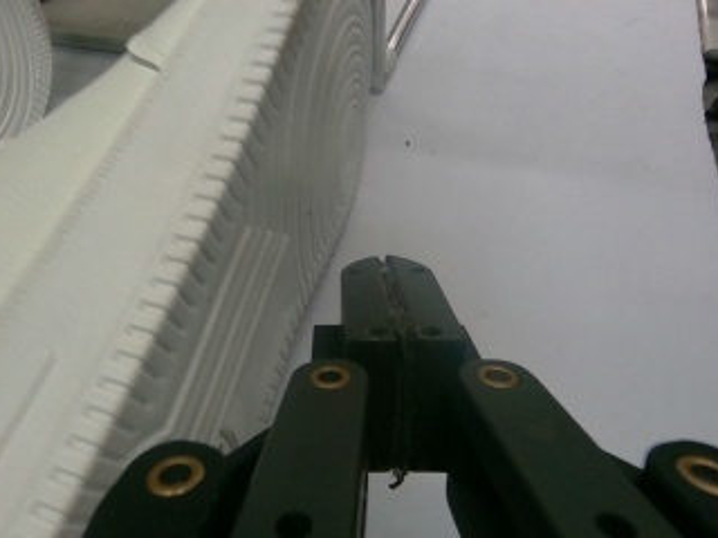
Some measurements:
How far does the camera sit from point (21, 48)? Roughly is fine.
243 millimeters.
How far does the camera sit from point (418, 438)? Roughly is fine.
79 millimeters.
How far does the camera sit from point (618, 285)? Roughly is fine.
192 millimeters.
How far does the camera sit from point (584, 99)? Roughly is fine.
255 millimeters.
